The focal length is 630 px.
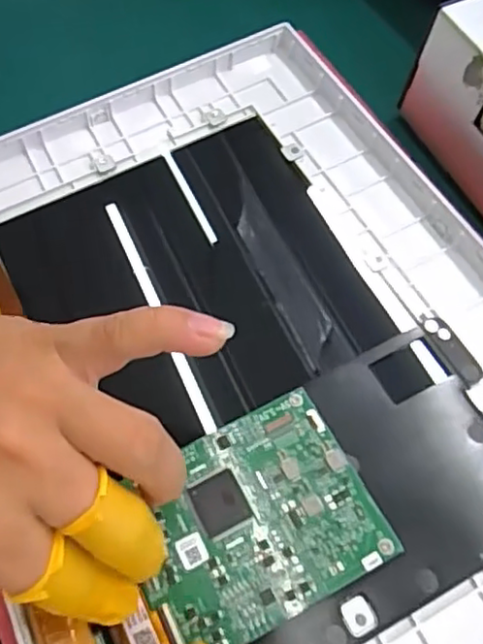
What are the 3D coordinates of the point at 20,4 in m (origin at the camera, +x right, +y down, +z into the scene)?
(-0.289, -0.416, 0.734)

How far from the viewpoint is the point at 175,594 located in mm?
259

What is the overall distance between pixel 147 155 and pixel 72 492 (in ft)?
0.654

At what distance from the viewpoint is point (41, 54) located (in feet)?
2.616

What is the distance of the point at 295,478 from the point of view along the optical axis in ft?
0.910

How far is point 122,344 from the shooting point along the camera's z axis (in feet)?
0.692

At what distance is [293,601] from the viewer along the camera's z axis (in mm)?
263

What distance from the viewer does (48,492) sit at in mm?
200

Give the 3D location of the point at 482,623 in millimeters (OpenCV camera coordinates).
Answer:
(84, 106, 274)

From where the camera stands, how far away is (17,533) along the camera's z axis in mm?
198

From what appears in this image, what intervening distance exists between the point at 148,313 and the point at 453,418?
15.3cm

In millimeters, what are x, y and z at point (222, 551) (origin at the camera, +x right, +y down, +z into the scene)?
(-11, 85, 266)

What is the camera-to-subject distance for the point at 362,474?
0.285 m

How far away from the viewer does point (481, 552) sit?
0.921ft

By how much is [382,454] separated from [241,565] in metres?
0.074

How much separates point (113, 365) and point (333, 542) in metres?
0.114
